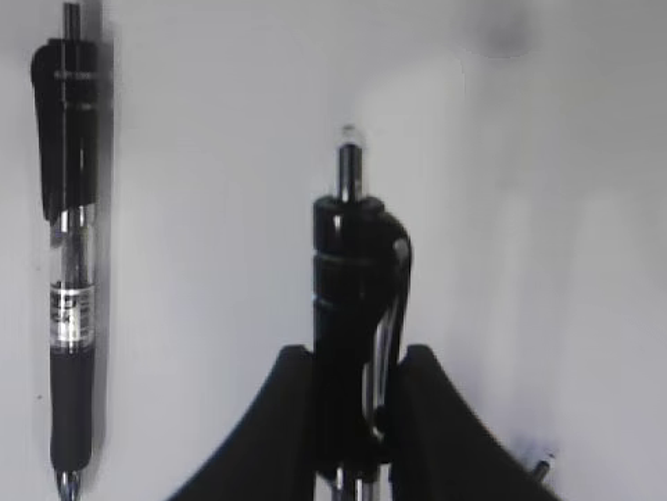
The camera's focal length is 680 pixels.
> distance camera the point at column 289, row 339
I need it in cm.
Roughly 20.4 cm from the viewpoint.
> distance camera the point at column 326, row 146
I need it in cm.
Roughly 18.6 cm from the viewpoint.
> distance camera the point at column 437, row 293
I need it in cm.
Roughly 19.9 cm from the viewpoint.
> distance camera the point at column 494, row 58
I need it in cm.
Roughly 17.8 cm from the viewpoint.
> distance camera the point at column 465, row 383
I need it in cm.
Roughly 20.7 cm from the viewpoint.
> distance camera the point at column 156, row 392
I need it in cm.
Roughly 21.1 cm from the viewpoint.
